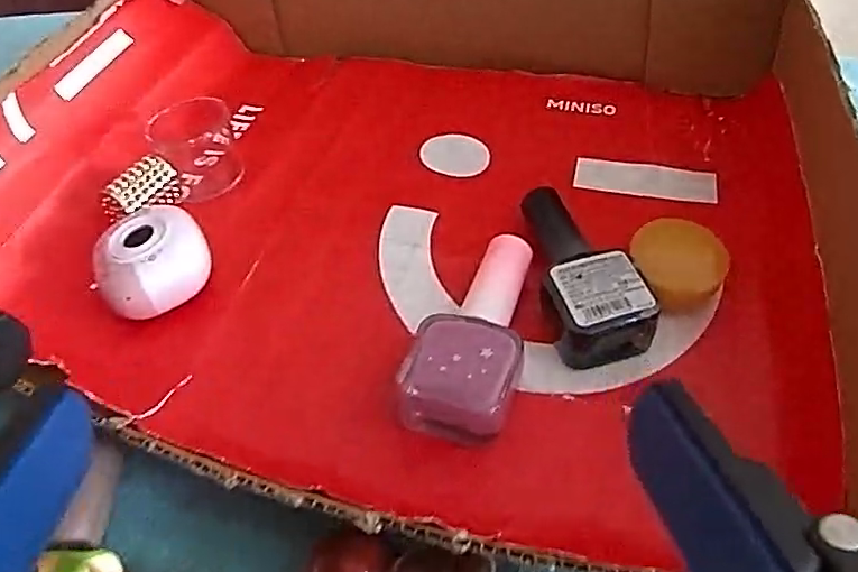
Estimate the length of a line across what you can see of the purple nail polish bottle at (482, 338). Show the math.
True span ≈ 3.2 cm
Edge pixels: (426, 319), (521, 352)
Span in pixels = √((521 - 426)² + (352 - 319)²) = 101 px
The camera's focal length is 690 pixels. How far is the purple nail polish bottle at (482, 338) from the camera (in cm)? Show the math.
Depth = focal length · true span / span in pixels = 690 · 3.2 / 101 = 21.9 cm
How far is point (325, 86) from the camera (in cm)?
37.5
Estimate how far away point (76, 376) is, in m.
0.23
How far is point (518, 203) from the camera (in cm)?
28.6
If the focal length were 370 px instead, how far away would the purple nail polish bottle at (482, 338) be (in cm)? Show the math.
Depth = focal length · true span / span in pixels = 370 · 3.2 / 101 = 11.7 cm
